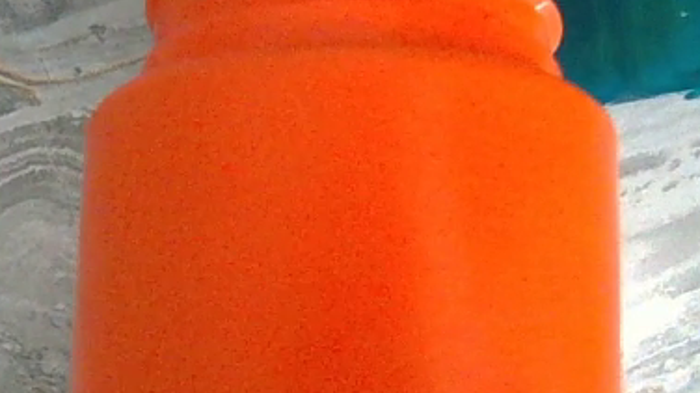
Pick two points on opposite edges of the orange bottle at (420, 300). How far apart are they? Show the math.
True size: about 4.9 cm
Edges: (79, 300), (619, 300)
Size in pixels = 619 - 79 = 540 px
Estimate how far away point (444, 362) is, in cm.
5.6
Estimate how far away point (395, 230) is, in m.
0.056
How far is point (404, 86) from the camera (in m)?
0.057
